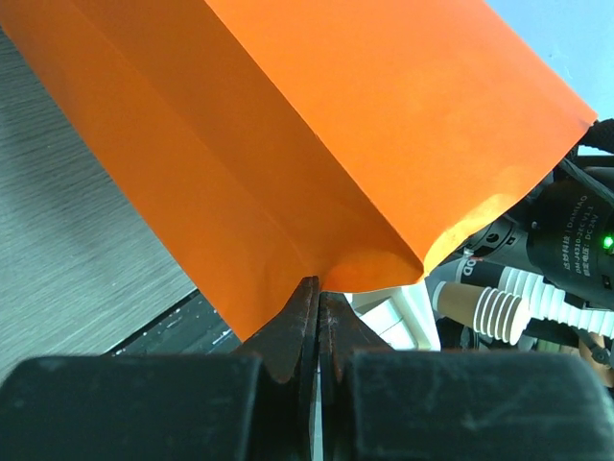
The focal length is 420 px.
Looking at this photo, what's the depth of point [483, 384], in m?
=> Estimated at 0.032 meters.
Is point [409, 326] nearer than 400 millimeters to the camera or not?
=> Yes
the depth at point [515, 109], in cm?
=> Point [515, 109] sits about 13.7 centimeters away.
